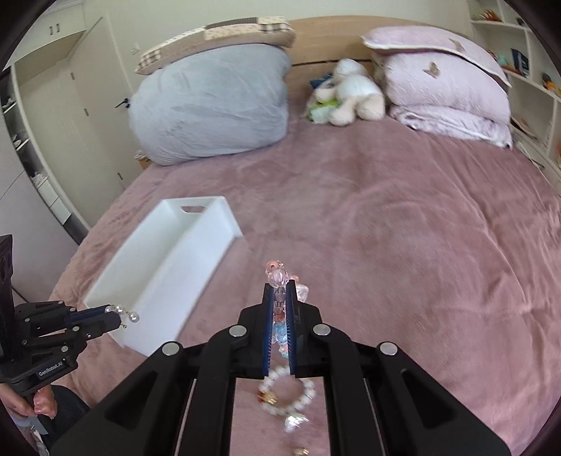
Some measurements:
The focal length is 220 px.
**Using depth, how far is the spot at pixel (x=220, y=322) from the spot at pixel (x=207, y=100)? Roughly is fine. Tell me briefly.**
58 centimetres

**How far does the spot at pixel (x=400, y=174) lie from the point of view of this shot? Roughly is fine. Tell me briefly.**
38 centimetres, roughly.

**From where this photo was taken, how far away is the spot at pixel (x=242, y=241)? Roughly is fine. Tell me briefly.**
Around 40 centimetres.

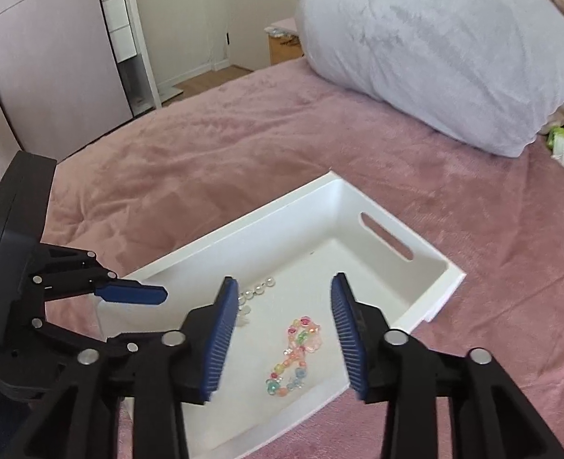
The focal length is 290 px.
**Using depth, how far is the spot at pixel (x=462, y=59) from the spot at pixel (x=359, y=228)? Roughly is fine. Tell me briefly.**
34 centimetres

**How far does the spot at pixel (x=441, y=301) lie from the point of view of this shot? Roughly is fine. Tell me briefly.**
22 centimetres, roughly.

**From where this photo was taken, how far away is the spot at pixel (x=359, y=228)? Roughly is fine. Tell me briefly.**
Around 33 centimetres.

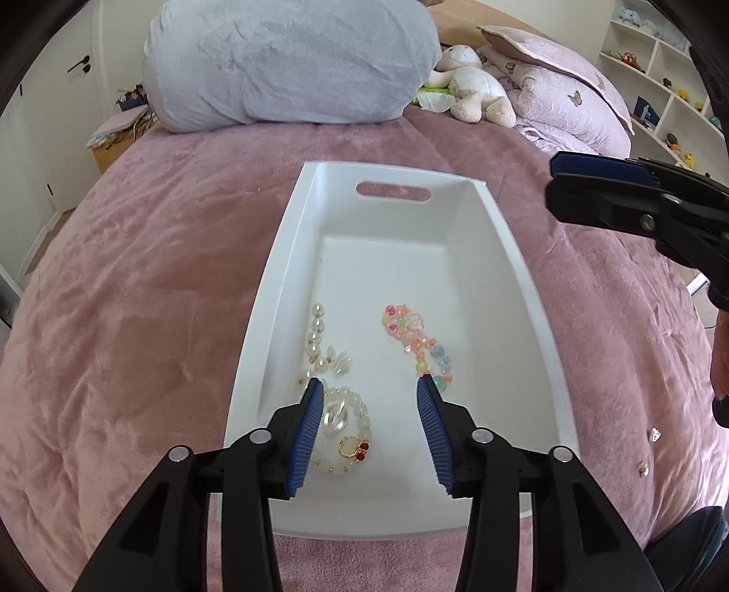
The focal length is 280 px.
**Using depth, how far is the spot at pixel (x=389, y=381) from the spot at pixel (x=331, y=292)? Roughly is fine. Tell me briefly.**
11 centimetres

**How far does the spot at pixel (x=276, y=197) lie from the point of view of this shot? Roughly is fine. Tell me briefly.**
33 centimetres, roughly.

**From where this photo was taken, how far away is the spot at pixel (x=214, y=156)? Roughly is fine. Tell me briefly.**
Around 37 centimetres.

